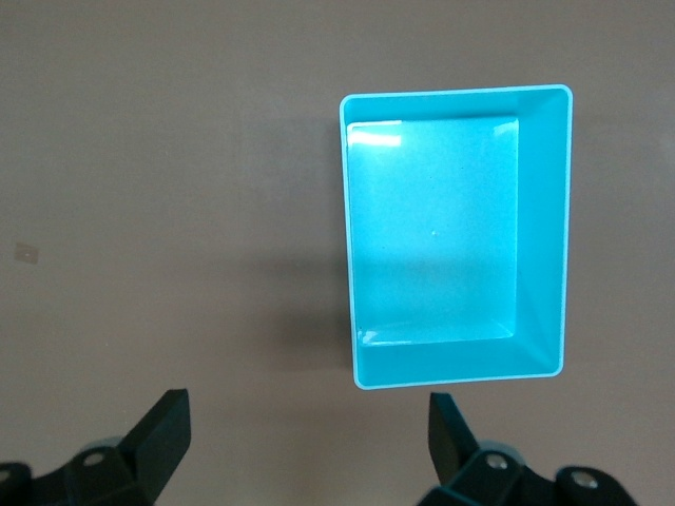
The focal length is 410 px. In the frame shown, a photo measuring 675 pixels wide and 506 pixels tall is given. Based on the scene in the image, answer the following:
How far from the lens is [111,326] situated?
1.781ft

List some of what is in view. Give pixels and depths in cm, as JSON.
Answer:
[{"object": "blue box", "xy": [538, 232], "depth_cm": 49.3}]

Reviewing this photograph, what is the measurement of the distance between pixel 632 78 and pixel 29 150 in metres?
0.77

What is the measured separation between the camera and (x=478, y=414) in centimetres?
57.3

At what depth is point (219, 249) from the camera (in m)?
0.53

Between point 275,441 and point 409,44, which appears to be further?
point 275,441

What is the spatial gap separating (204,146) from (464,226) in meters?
0.35

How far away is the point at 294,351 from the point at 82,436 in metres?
0.32

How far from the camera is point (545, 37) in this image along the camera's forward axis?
1.653 ft

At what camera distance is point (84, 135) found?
508 mm

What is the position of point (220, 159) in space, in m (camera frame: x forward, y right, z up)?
(0.516, -0.151, 0.120)

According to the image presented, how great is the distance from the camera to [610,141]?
1.719ft

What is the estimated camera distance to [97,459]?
0.11 m

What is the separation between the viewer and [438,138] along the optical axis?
0.52 meters

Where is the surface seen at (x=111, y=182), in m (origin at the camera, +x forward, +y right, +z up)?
(0.517, -0.292, 0.092)

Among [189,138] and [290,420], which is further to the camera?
[290,420]

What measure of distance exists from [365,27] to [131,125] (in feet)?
1.03
